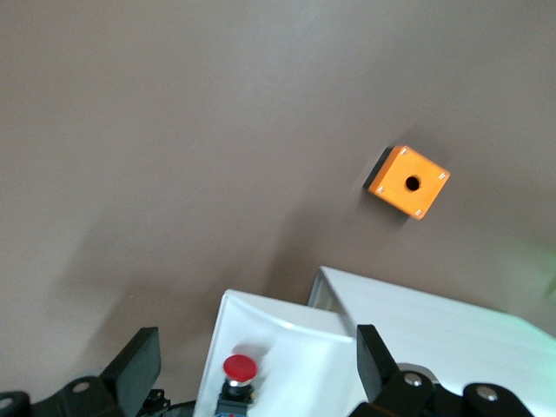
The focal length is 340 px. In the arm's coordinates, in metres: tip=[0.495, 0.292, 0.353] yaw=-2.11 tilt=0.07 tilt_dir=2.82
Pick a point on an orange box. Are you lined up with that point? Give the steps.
Orange box: at (409, 180)
Going straight down, the gripper lands at: (267, 208)
Offset right in the image ≈ 0.193 m
Offset up in the image ≈ 0.044 m
Image right, in the arm's axes = (cos(yaw), sin(yaw)) = (cos(-2.11), sin(-2.11)) = (-0.513, -0.858)
Image up, in the arm's axes = (-sin(yaw), cos(yaw)) = (0.858, -0.513)
Move = offset right * image right + offset up * image up = 0.193 * (-0.513, -0.858) + 0.044 * (0.858, -0.513) = (-0.061, -0.188) m
New position = tip + move = (0.495, 0.292) + (-0.061, -0.188) = (0.434, 0.104) m
Length of the move = sqrt((-0.061)^2 + (-0.188)^2) = 0.198 m
Lined up (within 0.02 m)? 0.198 >= 0.02, so no
